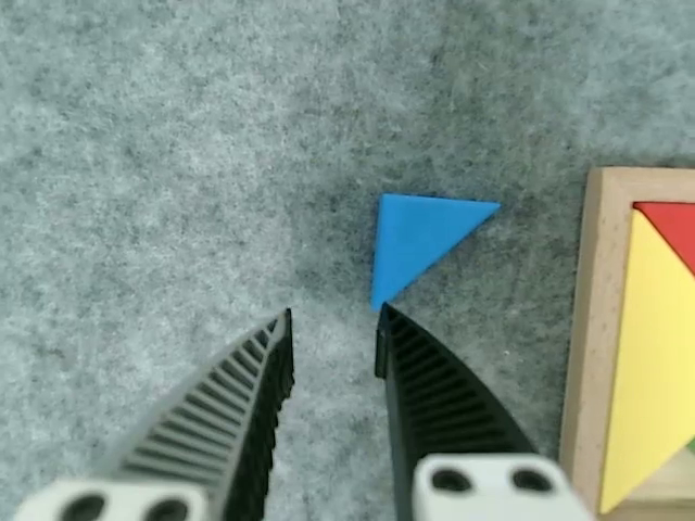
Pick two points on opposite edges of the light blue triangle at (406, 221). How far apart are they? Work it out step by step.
True size ~ 2.3 cm
Endpoints: (383, 193), (438, 259)
Size in pixels = sqrt((438 - 383)**2 + (259 - 193)**2) = 86 px
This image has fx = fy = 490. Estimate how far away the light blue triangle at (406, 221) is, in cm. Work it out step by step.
Depth = focal length * true size / size in pixels = 490 * 2.3 / 86 = 13.1 cm
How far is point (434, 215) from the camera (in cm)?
13.0
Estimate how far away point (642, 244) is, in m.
0.133
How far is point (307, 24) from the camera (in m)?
0.127
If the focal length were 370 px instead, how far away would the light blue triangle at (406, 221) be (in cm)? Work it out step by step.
Depth = focal length * true size / size in pixels = 370 * 2.3 / 86 = 9.9 cm
